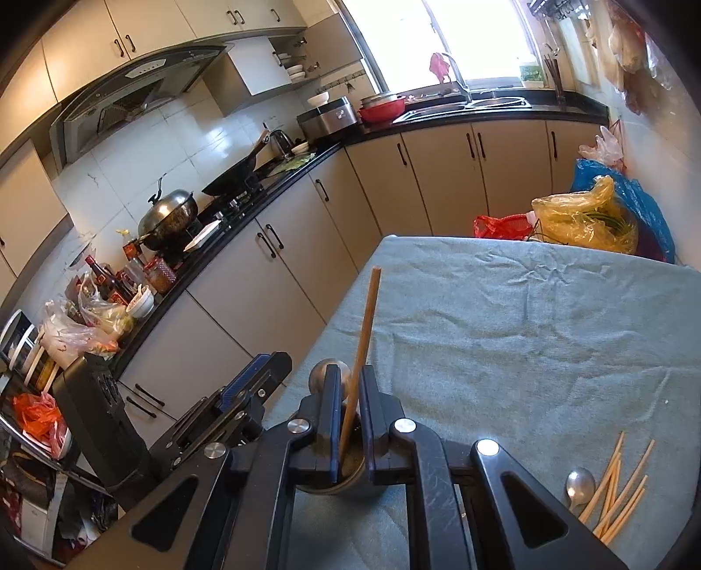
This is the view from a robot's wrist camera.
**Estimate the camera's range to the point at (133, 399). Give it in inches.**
24.7 inches

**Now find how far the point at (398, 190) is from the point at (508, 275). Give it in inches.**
48.7 inches

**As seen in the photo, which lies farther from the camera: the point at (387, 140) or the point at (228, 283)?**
The point at (387, 140)

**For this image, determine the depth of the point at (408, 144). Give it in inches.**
46.0 inches

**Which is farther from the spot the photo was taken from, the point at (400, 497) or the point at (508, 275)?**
The point at (508, 275)

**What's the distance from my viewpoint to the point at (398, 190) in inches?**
56.1 inches

